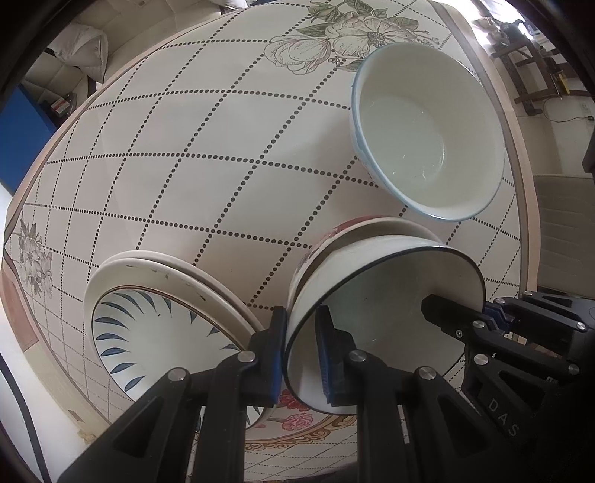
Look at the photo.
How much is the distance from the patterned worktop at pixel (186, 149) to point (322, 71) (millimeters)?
125
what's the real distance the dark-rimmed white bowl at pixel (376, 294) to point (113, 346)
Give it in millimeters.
249
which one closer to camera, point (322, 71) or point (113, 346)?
point (322, 71)
